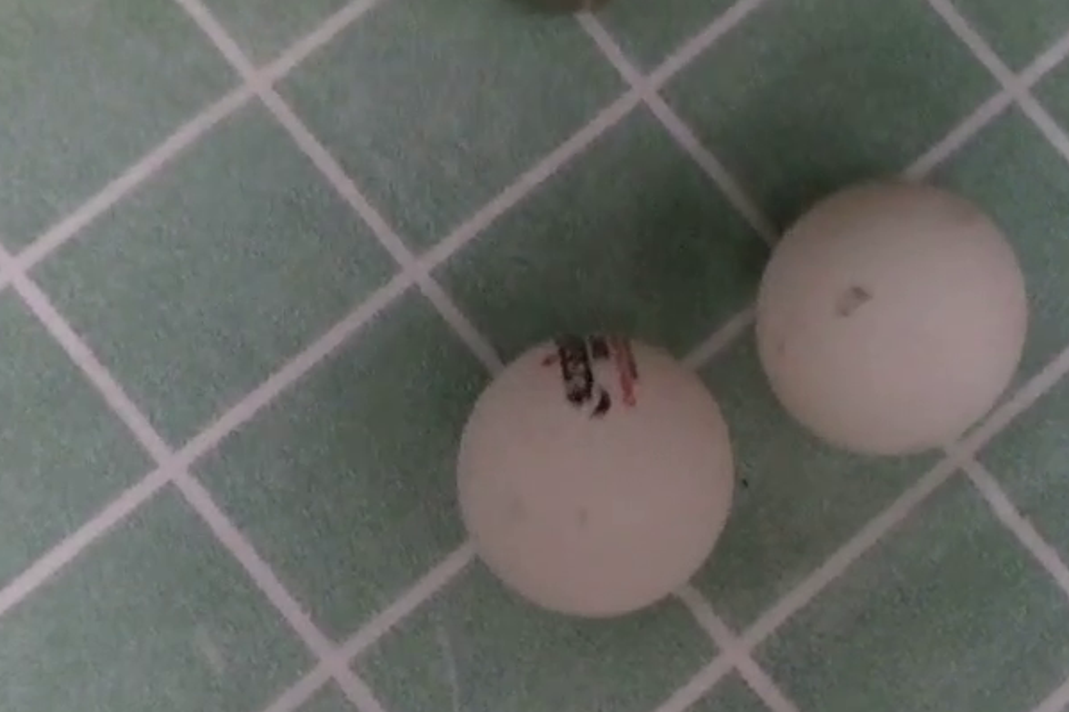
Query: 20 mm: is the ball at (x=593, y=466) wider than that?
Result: Yes.
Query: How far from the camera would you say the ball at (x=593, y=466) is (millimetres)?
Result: 212 mm.
